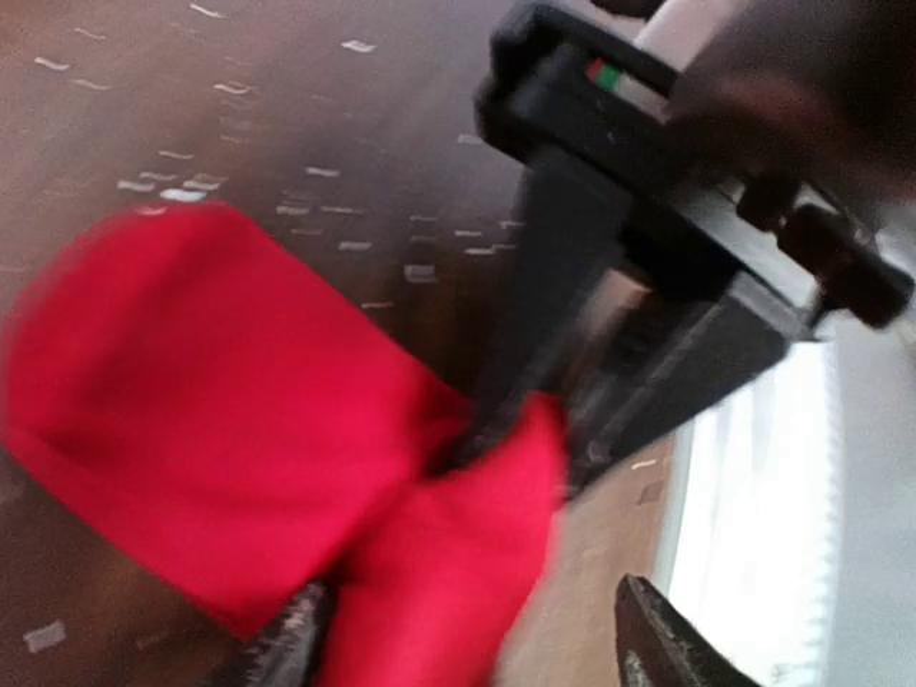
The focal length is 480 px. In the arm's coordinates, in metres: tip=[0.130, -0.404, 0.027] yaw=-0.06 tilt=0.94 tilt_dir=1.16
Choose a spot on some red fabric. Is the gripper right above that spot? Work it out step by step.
Red fabric: at (205, 401)
Spot straight below the gripper: (475, 602)
Gap right in the image ≈ -0.061 m
Gap up in the image ≈ 0.039 m
Image right, in the arm's axes = (cos(yaw), sin(yaw)) = (cos(-0.06), sin(-0.06)) = (0.998, -0.060)
Image up, in the arm's axes = (-sin(yaw), cos(yaw)) = (0.060, 0.998)
Move = gap right × image right + gap up × image up = -0.061 × (0.998, -0.060) + 0.039 × (0.060, 0.998) = (-0.059, 0.043) m
Goal = tip + move = (0.130, -0.404) + (-0.059, 0.043) = (0.071, -0.361) m
Distance to move = √((-0.059)² + 0.043²) = 0.073 m
Lined up (within 0.02 m)? 0.073 ≥ 0.02, so no
